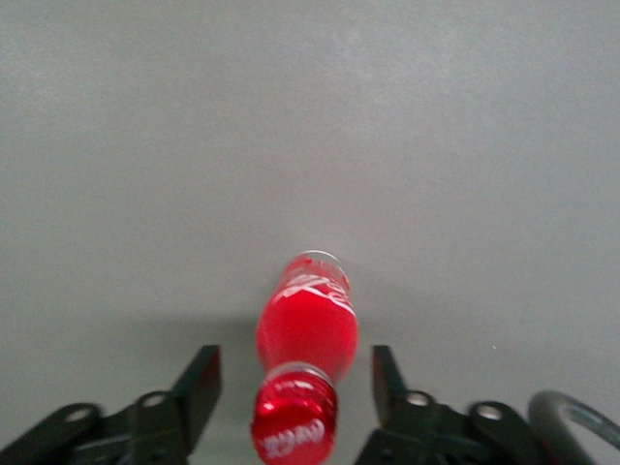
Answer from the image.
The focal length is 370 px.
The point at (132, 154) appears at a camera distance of 28.7cm.
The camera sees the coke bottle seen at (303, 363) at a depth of 12.0cm.
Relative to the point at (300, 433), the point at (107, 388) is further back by 20.4cm.
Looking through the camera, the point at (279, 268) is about 29.6cm away.
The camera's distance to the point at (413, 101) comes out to 28.1cm.
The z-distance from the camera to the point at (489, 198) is 28.8cm.
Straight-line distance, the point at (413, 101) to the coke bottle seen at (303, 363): 22.8cm.
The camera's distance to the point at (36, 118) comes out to 28.5cm.
